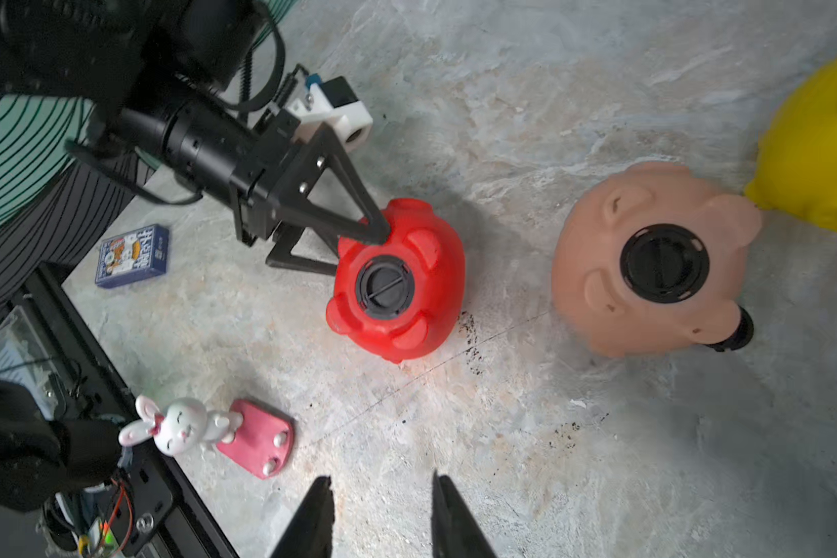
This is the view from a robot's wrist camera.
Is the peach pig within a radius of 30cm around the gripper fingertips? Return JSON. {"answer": true}
